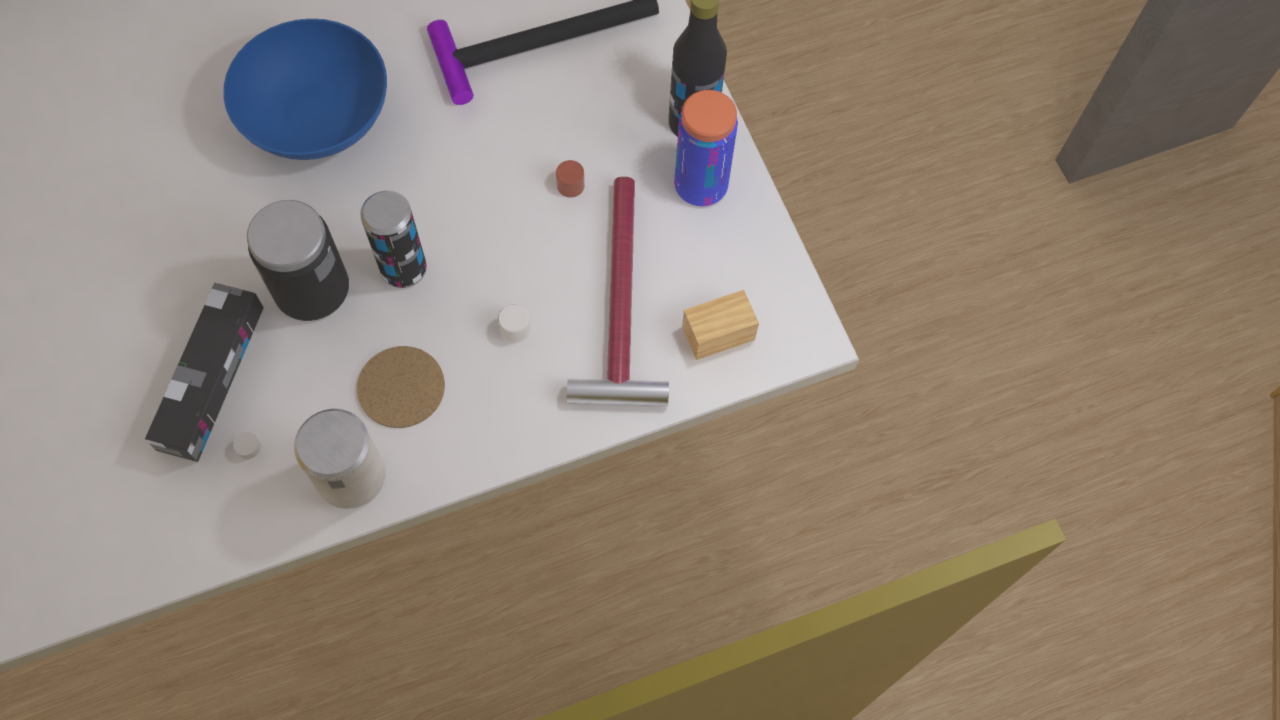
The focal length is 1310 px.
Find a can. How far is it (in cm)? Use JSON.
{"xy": [394, 238], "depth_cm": 137.8}
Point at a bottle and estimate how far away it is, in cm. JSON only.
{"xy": [696, 58], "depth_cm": 142.9}
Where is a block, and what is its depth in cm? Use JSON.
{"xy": [720, 324], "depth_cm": 142.8}
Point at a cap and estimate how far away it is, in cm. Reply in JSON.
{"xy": [247, 445], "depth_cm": 139.8}
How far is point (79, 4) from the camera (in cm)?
163.3
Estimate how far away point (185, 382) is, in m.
1.397
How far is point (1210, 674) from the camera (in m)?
2.226
